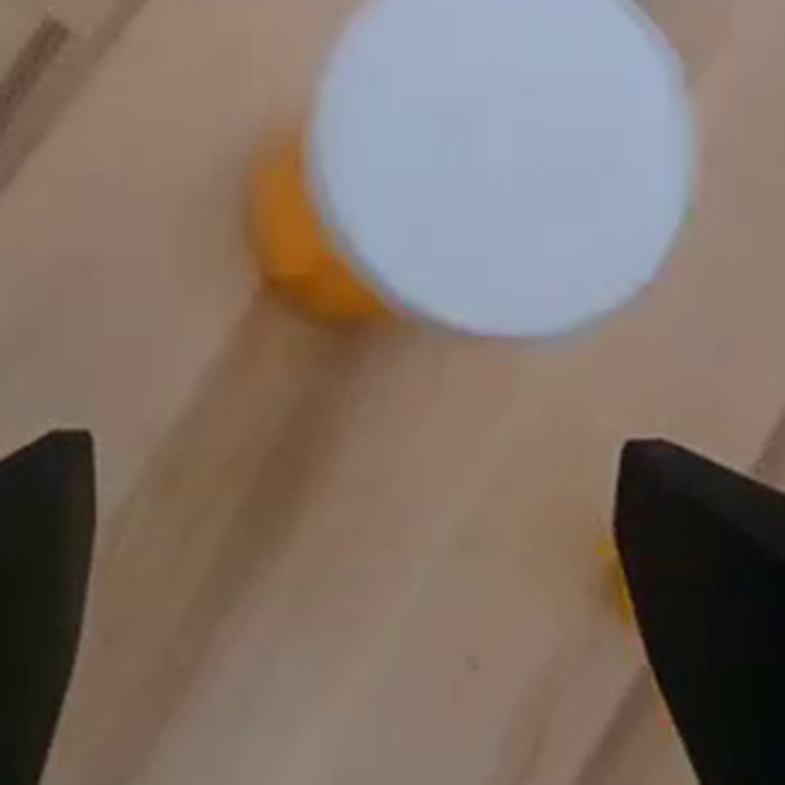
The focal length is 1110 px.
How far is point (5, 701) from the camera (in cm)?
8.1
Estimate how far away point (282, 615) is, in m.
0.18
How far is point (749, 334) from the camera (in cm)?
20.2
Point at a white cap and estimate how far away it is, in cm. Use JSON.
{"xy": [498, 145], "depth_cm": 12.3}
